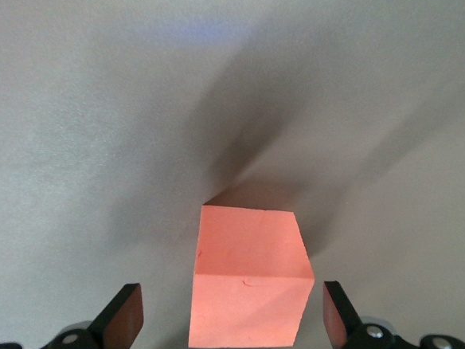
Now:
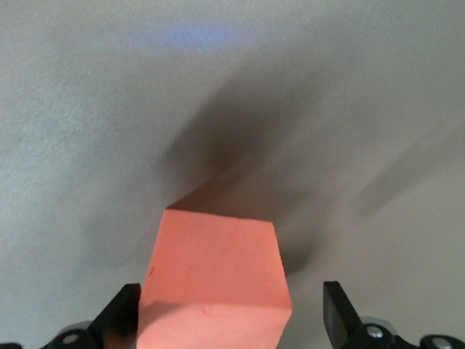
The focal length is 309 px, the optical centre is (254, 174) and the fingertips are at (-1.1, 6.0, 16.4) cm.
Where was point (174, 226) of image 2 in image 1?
[212, 219]
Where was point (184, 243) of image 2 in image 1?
[222, 231]
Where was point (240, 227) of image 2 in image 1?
[267, 216]
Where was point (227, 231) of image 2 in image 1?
[256, 220]
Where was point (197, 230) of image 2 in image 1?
[231, 221]
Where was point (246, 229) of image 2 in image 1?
[272, 217]
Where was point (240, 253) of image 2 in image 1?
[268, 237]
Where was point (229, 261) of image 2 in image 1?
[261, 243]
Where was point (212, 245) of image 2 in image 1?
[245, 231]
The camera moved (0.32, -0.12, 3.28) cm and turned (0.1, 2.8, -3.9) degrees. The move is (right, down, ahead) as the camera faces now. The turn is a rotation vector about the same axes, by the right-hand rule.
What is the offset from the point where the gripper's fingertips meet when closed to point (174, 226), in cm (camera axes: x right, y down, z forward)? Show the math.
Match in image 1: (212, 219)
Lens distortion: small
Corrected for the turn = (212, 219) rotated by (-0.1, -2.8, 3.9) degrees = (193, 216)
Disparity in x = 193 - 174 = 19 px
Pixels from centre = 193 - 254 = -61 px
Depth = (focal length · move right - pixels from centre · move ahead) / disparity = (309 · 0.32 - (-61) · 3.28) / 19 = (98.88 - (-200.08)) / 19 = 298.96 / 19 = 15.7 cm
Right of the camera = (x - centre x) · depth / focal length = (174 - 254) · 15.7 / 309 = -4.1 cm
Down from the camera = (y - centre y) · depth / focal length = (226 - 174) · 15.7 / 309 = 2.6 cm
From the fingertips = (right, down, depth) - fingertips = (-4.1, 2.6, 15.7) - (-1.1, 6.0, 16.4) = (-3.0, -3.4, -0.7) cm
Between the fingers? no
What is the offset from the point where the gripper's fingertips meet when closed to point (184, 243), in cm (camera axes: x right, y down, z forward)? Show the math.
Match in image 1: (222, 231)
Lens distortion: small
Corrected for the turn = (222, 231) rotated by (-0.1, -2.8, 3.9) degrees = (203, 229)
Disparity in x = 203 - 184 = 19 px
Pixels from centre = 203 - 254 = -51 px
Depth = (focal length · move right - pixels from centre · move ahead) / disparity = (309 · 0.32 - (-51) · 3.28) / 19 = (98.88 - (-167.28)) / 19 = 266.16 / 19 = 14.0 cm
Right of the camera = (x - centre x) · depth / focal length = (184 - 254) · 14.0 / 309 = -3.2 cm
Down from the camera = (y - centre y) · depth / focal length = (243 - 174) · 14.0 / 309 = 3.1 cm
From the fingertips = (right, down, depth) - fingertips = (-3.2, 3.1, 14.0) - (-1.1, 6.0, 16.4) = (-2.1, -2.9, -2.4) cm
Between the fingers? no
